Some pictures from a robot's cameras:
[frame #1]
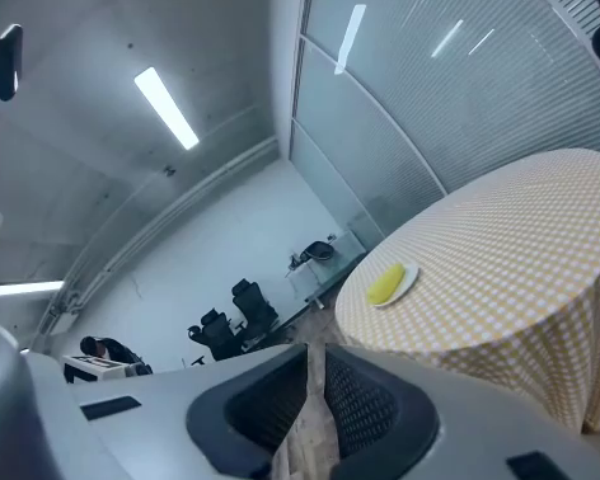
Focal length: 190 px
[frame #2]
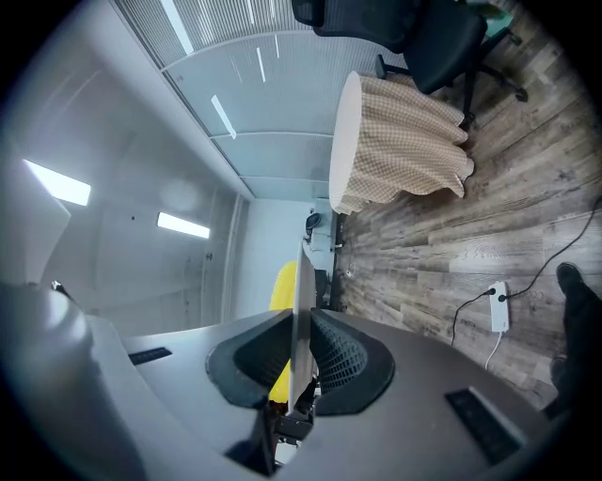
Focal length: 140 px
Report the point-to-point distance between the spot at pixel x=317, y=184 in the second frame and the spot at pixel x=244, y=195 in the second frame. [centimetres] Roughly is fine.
199 centimeters
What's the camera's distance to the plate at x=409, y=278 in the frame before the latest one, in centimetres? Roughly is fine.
44 centimeters
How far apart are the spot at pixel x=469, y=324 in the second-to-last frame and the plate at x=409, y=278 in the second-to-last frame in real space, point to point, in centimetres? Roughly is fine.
25 centimeters
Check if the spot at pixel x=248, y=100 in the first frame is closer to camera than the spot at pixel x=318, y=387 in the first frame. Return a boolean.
false
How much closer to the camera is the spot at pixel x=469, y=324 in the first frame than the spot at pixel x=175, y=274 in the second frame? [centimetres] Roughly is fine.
230 centimeters
